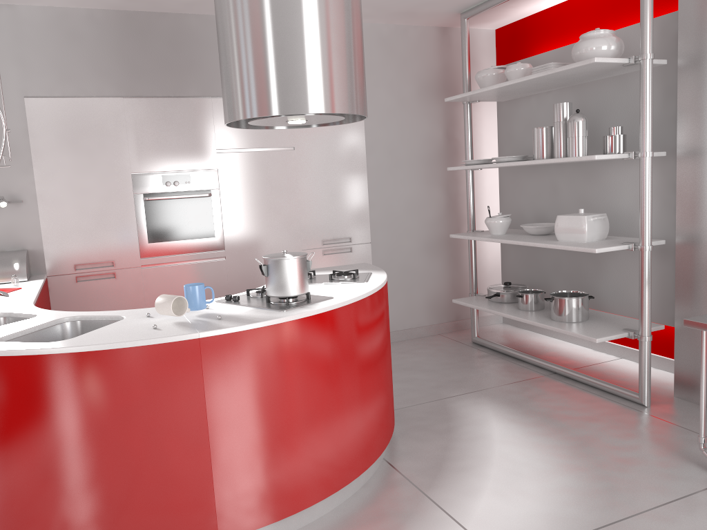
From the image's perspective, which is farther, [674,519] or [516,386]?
[516,386]

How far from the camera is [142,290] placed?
4344mm

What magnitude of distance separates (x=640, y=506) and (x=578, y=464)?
400mm

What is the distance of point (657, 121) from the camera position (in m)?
3.59

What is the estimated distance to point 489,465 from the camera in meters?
2.90

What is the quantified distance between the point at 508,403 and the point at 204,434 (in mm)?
2095

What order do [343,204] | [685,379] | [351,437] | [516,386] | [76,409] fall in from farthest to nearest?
[343,204], [516,386], [685,379], [351,437], [76,409]

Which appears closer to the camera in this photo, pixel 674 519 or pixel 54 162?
pixel 674 519

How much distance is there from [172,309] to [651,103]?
2660 mm

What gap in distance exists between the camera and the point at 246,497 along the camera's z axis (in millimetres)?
2272

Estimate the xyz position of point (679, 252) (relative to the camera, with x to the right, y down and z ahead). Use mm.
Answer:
(1850, -69, 3471)

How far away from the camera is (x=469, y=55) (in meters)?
4.69

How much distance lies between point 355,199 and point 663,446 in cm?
284

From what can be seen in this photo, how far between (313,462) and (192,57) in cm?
309

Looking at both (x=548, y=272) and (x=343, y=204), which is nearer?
(x=548, y=272)

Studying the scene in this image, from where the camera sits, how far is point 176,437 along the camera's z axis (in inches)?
84.4

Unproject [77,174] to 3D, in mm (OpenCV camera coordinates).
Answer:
(-1848, -608, 4101)

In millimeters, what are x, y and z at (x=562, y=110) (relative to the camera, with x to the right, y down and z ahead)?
(1249, -927, 3662)

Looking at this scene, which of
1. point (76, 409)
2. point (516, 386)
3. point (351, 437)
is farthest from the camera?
point (516, 386)

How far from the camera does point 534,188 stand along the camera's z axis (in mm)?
4631

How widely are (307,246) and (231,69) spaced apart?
237 cm

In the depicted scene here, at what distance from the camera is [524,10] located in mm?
4721

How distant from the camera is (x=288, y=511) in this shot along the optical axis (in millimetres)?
2378
